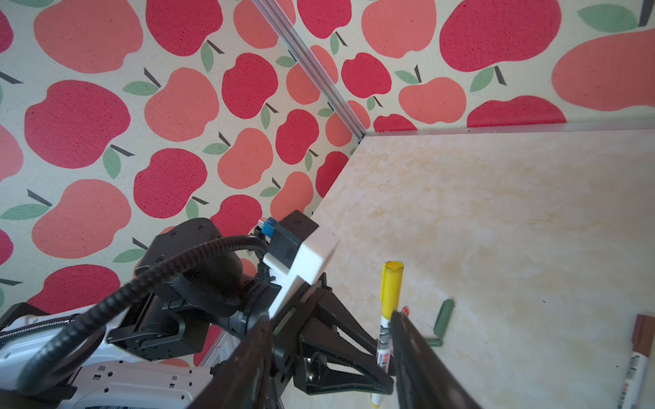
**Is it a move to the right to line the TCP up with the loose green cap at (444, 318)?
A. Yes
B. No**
A

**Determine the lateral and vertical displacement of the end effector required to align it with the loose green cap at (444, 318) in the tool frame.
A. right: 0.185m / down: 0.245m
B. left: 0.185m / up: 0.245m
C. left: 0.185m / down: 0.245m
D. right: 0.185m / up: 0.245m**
A

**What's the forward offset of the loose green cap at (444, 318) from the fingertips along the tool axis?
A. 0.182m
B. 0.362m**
A

